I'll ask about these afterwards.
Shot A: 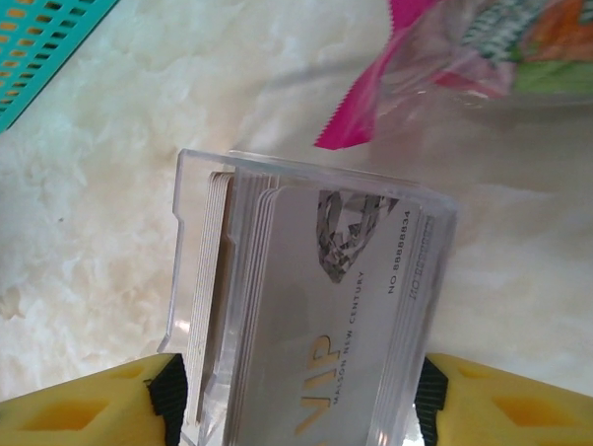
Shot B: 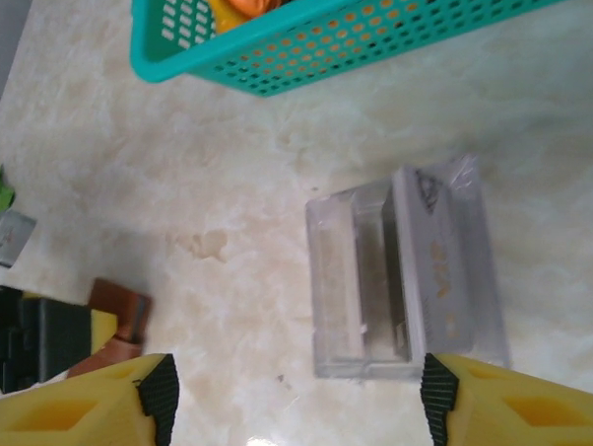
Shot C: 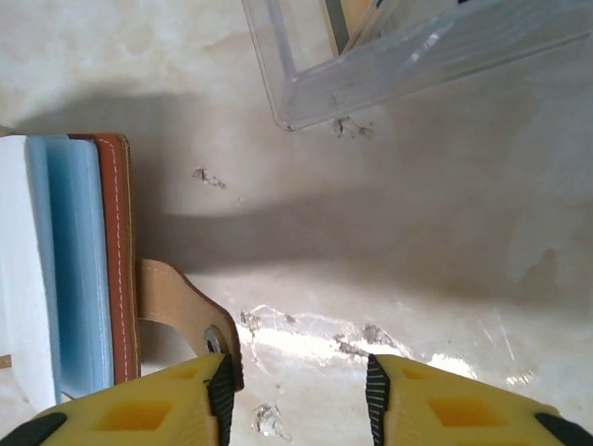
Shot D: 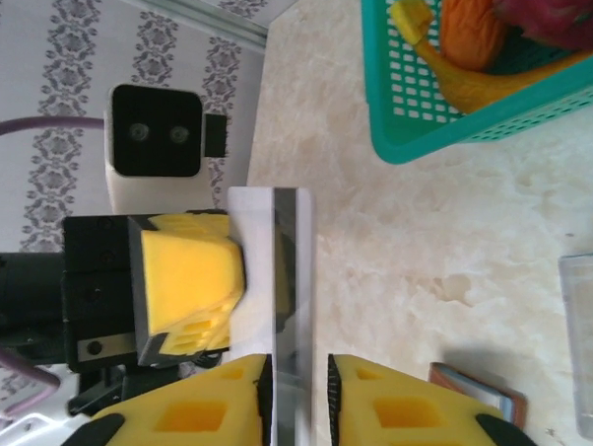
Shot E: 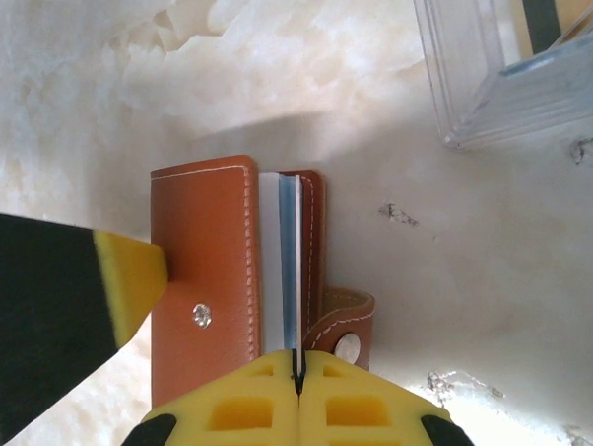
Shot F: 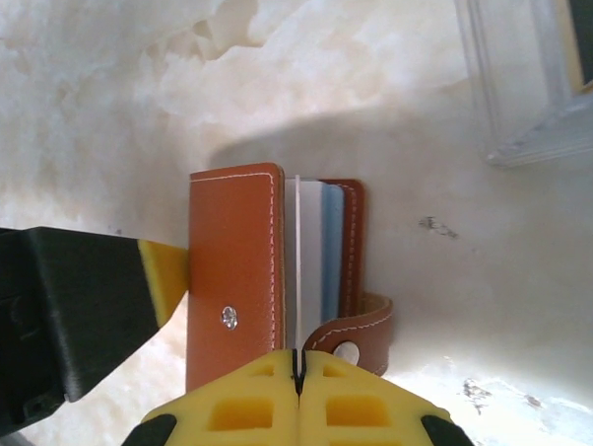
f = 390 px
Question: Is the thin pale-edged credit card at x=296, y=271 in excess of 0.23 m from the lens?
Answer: No

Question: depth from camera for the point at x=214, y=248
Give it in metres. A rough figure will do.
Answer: 0.14

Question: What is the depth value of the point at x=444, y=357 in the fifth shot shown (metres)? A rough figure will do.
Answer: 0.12

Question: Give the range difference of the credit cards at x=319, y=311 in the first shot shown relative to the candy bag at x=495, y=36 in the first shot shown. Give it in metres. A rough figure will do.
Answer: -0.02

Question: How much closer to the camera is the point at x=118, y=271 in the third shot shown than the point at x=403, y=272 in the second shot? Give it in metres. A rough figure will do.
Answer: 0.05

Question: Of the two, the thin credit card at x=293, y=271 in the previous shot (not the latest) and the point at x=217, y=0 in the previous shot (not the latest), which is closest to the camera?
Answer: thin credit card at x=293, y=271 in the previous shot (not the latest)

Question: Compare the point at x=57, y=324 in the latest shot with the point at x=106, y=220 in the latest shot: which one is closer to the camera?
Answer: point at x=57, y=324 in the latest shot

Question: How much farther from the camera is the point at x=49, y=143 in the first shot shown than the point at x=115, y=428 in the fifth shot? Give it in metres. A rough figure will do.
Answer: 0.06

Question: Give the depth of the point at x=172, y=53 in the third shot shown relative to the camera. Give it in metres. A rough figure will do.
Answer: 0.14

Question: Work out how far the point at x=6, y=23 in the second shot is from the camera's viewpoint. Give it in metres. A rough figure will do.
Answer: 0.65

